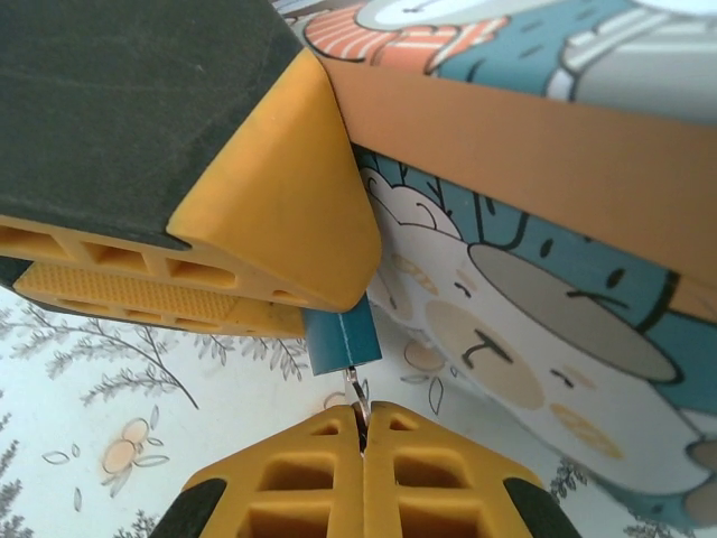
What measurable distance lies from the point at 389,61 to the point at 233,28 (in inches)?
0.86

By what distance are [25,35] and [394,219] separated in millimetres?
55

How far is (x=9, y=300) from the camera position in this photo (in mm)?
188

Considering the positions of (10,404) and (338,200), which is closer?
(338,200)

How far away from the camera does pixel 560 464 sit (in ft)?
0.340

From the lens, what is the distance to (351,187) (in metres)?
0.073

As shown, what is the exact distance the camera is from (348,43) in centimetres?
6.3

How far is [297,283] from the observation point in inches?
2.63

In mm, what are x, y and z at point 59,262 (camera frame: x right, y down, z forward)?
(-45, -1, 65)

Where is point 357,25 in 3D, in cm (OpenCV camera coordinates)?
(0.0, -3.7, 6.7)

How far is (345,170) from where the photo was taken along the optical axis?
0.071 meters

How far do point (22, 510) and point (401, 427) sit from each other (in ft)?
0.390

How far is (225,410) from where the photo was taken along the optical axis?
13.2 centimetres

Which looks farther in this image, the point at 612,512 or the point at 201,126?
the point at 612,512

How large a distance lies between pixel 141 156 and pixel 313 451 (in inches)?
2.02

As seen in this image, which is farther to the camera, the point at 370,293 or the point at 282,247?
the point at 370,293

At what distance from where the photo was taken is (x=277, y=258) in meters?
0.062

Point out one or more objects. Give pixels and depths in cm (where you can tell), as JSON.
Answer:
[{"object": "key", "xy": [357, 389]}, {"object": "padlock", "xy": [344, 343], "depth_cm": 8.5}]
